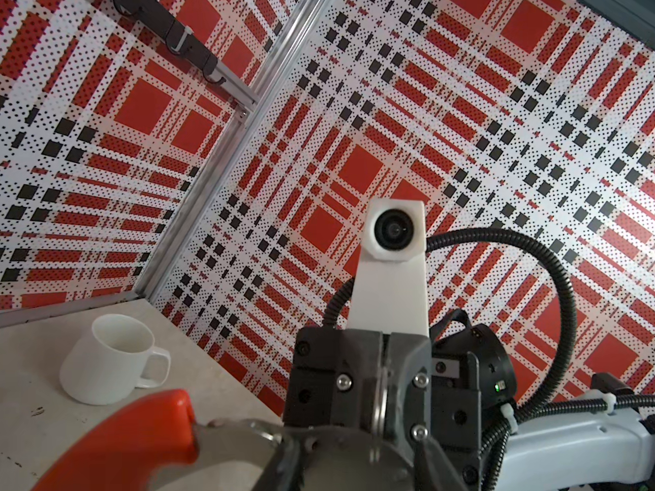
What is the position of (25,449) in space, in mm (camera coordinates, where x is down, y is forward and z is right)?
(212, 399, -331)

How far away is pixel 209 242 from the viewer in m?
0.789

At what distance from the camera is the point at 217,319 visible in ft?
2.581

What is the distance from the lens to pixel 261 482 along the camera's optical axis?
0.244 feet

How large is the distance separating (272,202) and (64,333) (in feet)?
1.333

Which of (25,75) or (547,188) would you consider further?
(547,188)

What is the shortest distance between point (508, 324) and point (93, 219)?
766 mm

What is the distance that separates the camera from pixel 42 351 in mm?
516

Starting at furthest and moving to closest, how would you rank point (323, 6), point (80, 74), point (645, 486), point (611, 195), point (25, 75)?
point (323, 6), point (611, 195), point (80, 74), point (25, 75), point (645, 486)

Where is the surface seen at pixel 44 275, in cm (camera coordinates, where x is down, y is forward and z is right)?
(4.9, 60.3, -45.9)

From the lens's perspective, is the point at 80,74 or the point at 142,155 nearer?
the point at 80,74

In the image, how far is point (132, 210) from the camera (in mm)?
673

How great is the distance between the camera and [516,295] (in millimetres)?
629

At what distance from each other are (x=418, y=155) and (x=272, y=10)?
1.178 ft

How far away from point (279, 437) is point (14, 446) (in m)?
0.451

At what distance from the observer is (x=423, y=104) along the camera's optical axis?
671 mm

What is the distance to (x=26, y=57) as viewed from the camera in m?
0.414

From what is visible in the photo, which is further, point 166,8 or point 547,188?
point 547,188

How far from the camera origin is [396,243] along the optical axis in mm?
190

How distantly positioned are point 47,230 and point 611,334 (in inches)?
38.31

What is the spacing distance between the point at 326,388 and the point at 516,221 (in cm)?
59.2

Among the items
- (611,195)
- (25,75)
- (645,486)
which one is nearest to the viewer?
(645,486)

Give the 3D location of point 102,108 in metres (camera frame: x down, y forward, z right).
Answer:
(-0.175, 0.514, -0.307)
